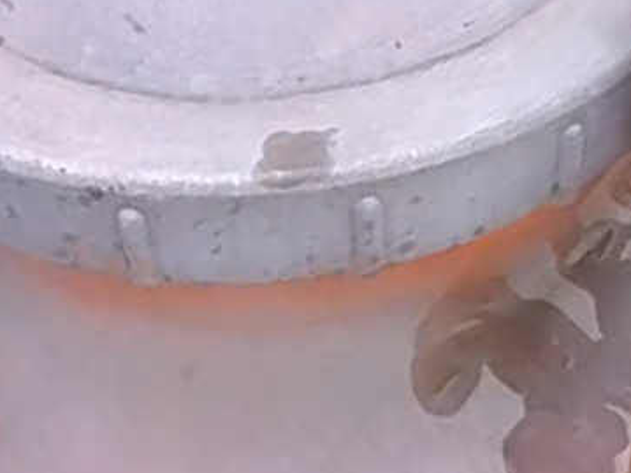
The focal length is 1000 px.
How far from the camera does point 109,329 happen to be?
1.557ft

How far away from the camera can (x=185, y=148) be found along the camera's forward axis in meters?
0.37

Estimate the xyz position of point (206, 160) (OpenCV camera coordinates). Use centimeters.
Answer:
(-3.9, -2.8, 36.1)

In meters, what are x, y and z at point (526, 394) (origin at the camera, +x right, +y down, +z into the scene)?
(0.095, 0.070, 0.457)

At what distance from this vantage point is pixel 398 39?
39.4 cm

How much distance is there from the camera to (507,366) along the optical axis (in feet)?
1.51

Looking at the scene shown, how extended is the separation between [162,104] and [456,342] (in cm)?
17.6

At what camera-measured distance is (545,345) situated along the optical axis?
0.47 metres

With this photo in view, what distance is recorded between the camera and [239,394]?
464 millimetres

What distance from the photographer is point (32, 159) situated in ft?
1.19

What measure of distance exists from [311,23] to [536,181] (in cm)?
10.7

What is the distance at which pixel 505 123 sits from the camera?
0.36 m

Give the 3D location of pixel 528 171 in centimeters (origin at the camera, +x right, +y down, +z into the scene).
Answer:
(8.0, -2.5, 37.6)

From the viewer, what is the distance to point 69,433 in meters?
0.46

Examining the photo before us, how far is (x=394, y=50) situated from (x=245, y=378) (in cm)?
16.9
